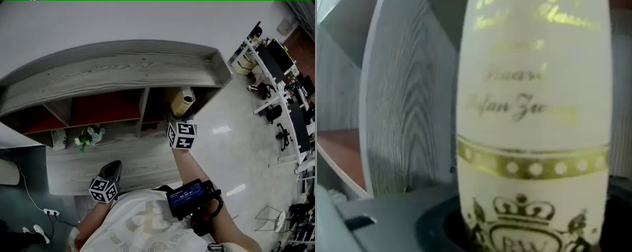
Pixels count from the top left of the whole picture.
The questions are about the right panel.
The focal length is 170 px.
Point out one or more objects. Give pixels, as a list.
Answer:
- cream book [533, 90]

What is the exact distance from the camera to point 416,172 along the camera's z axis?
0.603 feet

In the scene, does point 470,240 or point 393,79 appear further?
point 393,79

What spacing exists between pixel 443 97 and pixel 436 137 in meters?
0.045

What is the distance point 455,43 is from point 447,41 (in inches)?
0.59

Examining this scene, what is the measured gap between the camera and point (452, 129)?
222mm

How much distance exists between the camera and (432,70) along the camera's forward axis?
183 millimetres

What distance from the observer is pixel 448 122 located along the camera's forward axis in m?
0.214

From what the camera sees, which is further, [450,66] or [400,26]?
[450,66]

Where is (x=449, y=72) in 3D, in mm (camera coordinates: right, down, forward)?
(-32, -62, 203)

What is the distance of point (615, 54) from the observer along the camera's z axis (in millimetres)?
121

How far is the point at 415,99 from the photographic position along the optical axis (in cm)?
17.4

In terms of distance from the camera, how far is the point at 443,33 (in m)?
0.182

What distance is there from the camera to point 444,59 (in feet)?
0.634

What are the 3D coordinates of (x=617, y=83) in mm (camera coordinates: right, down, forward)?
(145, -41, 125)

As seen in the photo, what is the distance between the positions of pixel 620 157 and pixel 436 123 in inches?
8.18

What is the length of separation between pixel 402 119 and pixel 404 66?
1.90 inches
